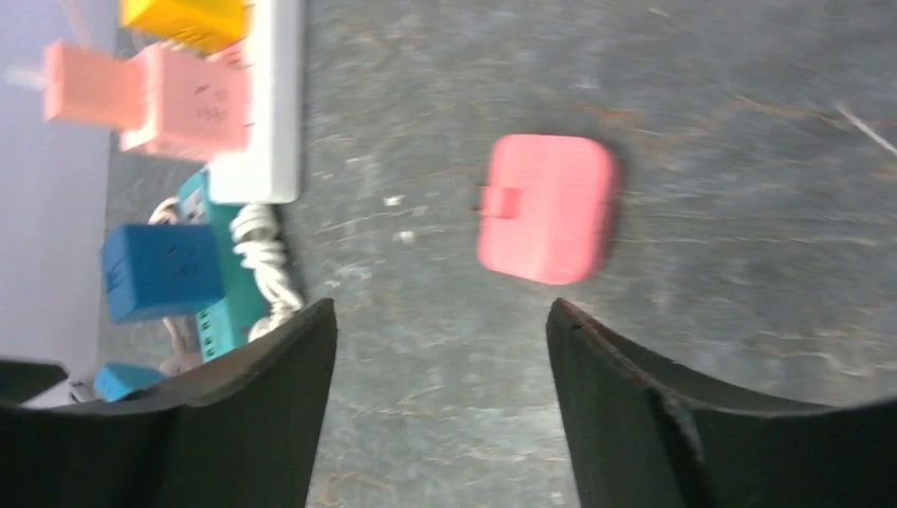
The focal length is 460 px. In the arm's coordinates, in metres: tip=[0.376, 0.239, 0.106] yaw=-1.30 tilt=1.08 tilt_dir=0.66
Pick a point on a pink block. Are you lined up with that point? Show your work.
Pink block: pixel (552, 171)
Going straight down, the gripper lands at: (547, 300)
Offset right in the image ~ 0.012 m
Offset up in the image ~ 0.057 m
Image right, in the arm's axes = (cos(yaw), sin(yaw)) = (cos(-1.30), sin(-1.30)) = (0.267, -0.964)
Image up, in the arm's axes = (-sin(yaw), cos(yaw)) = (0.964, 0.267)
Move = offset right * image right + offset up * image up = 0.012 * (0.267, -0.964) + 0.057 * (0.964, 0.267) = (0.058, 0.004) m
New position = tip + move = (0.376, 0.239) + (0.058, 0.004) = (0.434, 0.243) m
Distance to move = sqrt(0.058**2 + 0.004**2) = 0.058 m
Lined up (within 0.02 m)? 0.058 >= 0.02, so no
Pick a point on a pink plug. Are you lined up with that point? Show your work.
Pink plug: pixel (166, 95)
Going straight down, the gripper lands at: (547, 300)
Offset right in the image ~ -0.211 m
Offset up in the image ~ 0.124 m
Image right, in the arm's axes = (cos(yaw), sin(yaw)) = (cos(-1.30), sin(-1.30)) = (0.267, -0.964)
Image up, in the arm's axes = (-sin(yaw), cos(yaw)) = (0.964, 0.267)
Move = offset right * image right + offset up * image up = -0.211 * (0.267, -0.964) + 0.124 * (0.964, 0.267) = (0.063, 0.237) m
New position = tip + move = (0.376, 0.239) + (0.063, 0.237) = (0.439, 0.476) m
Distance to move = sqrt(0.063**2 + 0.237**2) = 0.245 m
Lined up (within 0.02 m)? 0.245 >= 0.02, so no
